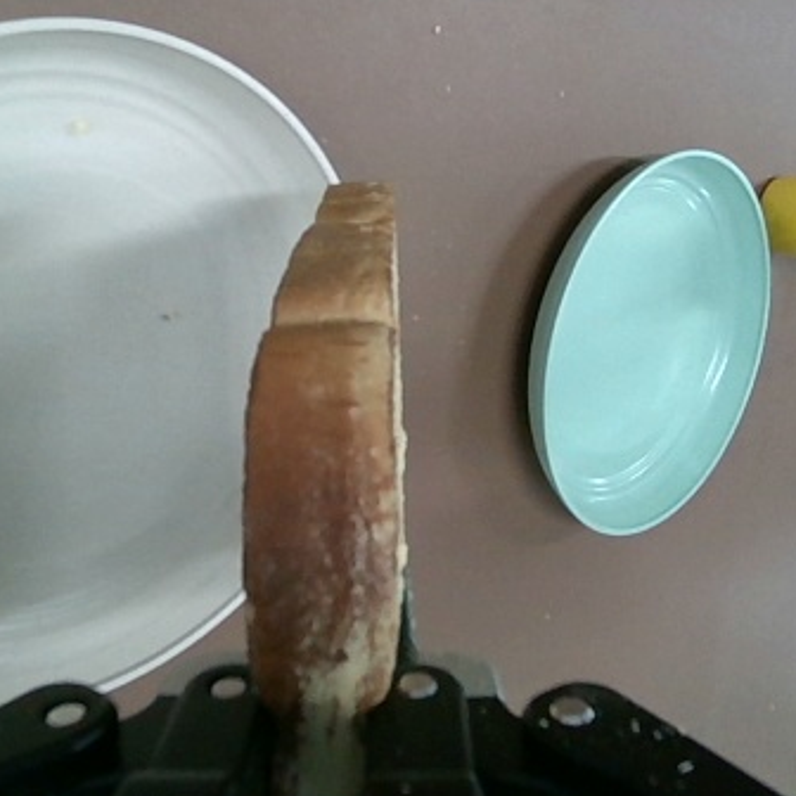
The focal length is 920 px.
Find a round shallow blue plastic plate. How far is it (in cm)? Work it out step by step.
Pixel: (655, 306)
Edges: (601, 531), (695, 152)
Span in pixels = √((695 - 601)² + (531 - 152)²) = 390 px
Real span ≈ 19.8 cm
Depth = focal length · real span / span in pixels = 920 · 19.8 / 390 = 46.7 cm
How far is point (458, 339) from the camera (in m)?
0.40
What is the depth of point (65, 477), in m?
0.28
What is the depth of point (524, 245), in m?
0.42
